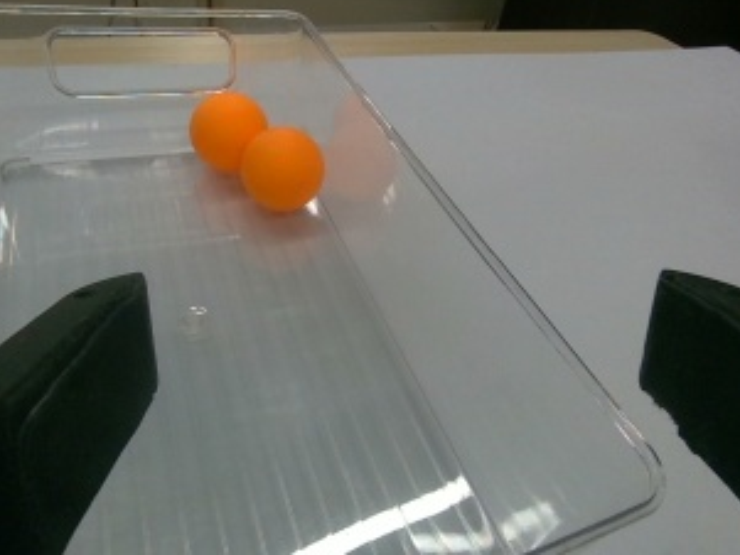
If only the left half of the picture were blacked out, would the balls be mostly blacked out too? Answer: yes
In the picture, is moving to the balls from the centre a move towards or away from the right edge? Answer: away from
